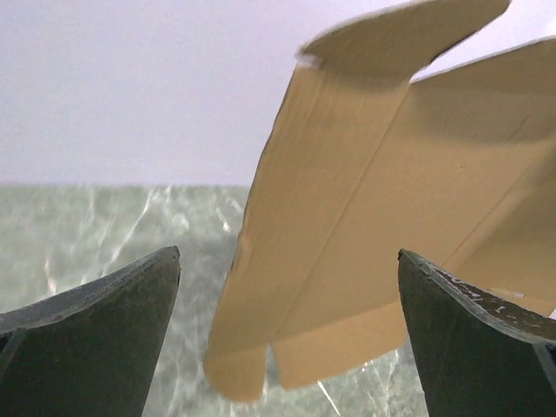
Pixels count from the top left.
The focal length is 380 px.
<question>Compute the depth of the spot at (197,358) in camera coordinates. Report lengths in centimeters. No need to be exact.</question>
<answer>around 37 centimeters</answer>
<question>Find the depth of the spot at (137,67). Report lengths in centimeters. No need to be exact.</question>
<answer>around 42 centimeters</answer>
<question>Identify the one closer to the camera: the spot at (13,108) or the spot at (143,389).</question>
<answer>the spot at (143,389)</answer>
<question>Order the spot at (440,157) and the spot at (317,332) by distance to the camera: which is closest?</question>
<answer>the spot at (440,157)</answer>
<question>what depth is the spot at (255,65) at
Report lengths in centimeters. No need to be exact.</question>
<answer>around 50 centimeters</answer>
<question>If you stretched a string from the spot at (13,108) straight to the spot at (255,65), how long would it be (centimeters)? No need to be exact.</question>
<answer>around 27 centimeters</answer>
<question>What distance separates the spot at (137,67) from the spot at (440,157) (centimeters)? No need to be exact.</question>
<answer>around 34 centimeters</answer>
